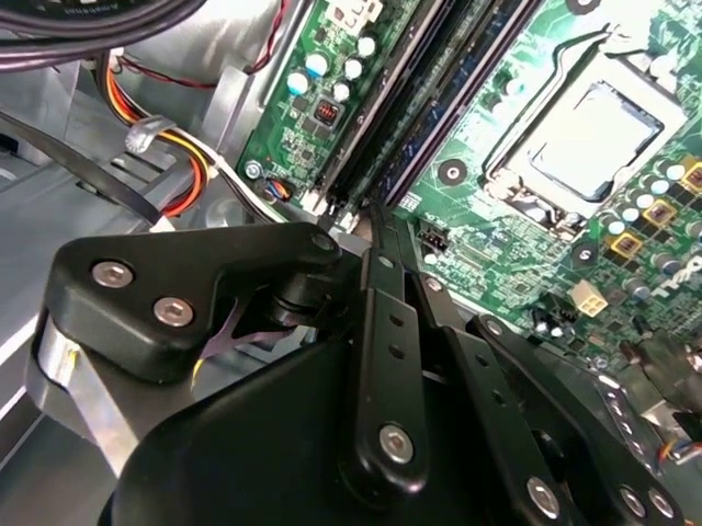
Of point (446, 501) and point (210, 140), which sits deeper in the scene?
Point (210, 140).
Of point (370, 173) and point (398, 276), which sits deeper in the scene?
Point (370, 173).
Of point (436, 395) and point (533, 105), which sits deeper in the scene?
Point (533, 105).
